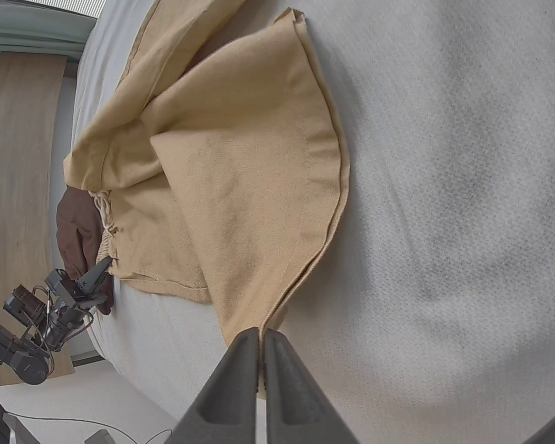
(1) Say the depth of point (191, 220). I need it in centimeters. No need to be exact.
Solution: 15 cm
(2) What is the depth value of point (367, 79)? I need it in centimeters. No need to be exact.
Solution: 10 cm
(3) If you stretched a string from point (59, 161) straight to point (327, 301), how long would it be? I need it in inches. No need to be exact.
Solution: 47 in
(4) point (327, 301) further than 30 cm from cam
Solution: No
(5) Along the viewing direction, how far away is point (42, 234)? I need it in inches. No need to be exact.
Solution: 26 in
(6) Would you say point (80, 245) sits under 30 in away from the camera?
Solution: Yes
